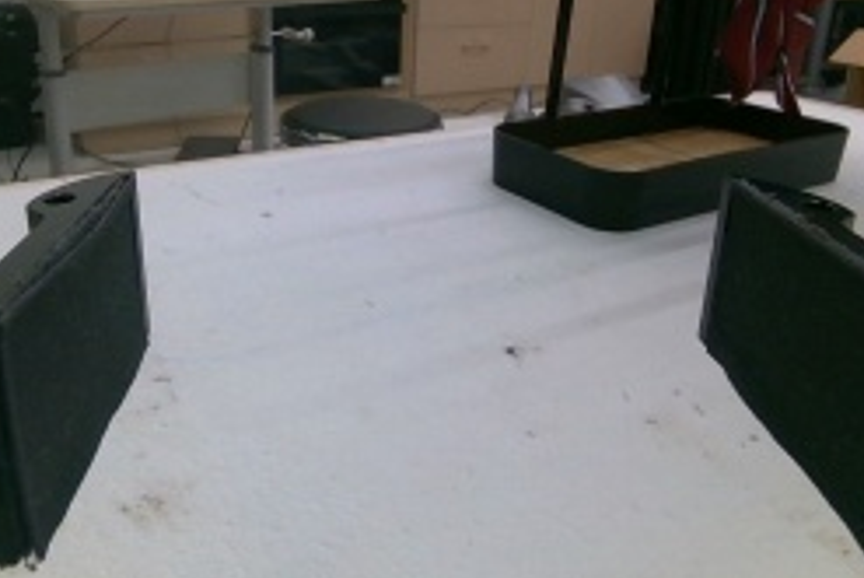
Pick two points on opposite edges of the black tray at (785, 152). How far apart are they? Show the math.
Actual size ≈ 21.8 cm
Edges: (502, 185), (846, 140)
Size in pixels = sqrt((846 - 502)^2 + (185 - 140)^2) = 347 px
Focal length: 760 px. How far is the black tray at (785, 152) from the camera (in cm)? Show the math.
Distance from the camera = focal length * actual size / size in pixels = 760 * 21.8 / 347 = 47.7 cm
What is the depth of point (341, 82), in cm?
219.2
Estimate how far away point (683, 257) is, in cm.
37.1
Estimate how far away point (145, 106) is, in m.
1.235
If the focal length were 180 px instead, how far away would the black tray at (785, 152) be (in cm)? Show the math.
Distance from the camera = focal length * actual size / size in pixels = 180 * 21.8 / 347 = 11.3 cm
